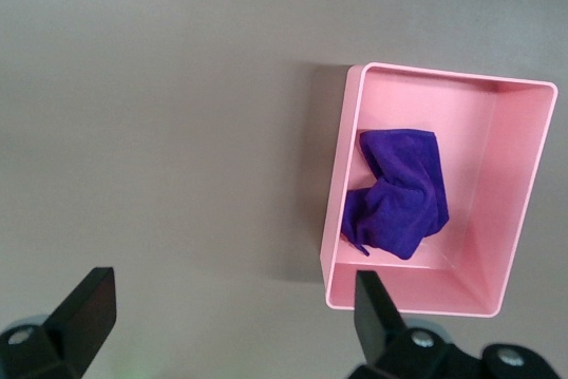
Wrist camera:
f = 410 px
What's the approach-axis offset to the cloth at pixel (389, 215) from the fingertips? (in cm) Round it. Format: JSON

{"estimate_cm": 39}

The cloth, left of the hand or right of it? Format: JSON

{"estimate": "right"}

